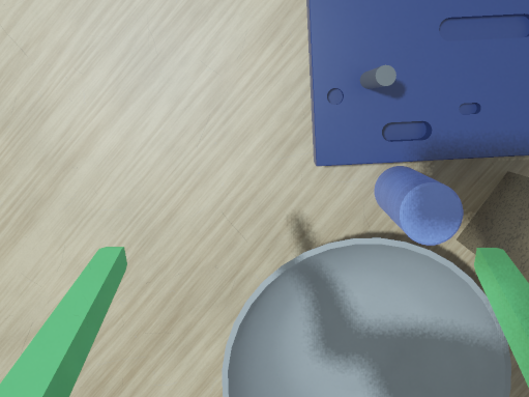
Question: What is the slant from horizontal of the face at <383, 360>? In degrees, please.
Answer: about 0 deg

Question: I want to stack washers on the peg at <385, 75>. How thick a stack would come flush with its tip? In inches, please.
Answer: about 1.8 inches

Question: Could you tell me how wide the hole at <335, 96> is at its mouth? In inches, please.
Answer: about 0.3 inches

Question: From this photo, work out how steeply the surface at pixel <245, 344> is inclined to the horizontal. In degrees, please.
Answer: about 60 deg

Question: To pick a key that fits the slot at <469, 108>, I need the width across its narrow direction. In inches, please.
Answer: about 0.2 inches

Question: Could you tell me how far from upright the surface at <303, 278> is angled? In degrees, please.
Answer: about 45 deg

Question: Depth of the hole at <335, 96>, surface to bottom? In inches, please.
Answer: about 0.2 inches

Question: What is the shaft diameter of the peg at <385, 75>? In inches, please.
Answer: about 0.4 inches

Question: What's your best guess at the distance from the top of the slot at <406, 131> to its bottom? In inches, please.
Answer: about 0.4 inches

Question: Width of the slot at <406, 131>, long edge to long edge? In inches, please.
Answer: about 0.4 inches

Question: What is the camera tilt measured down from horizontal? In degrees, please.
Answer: about 79 deg

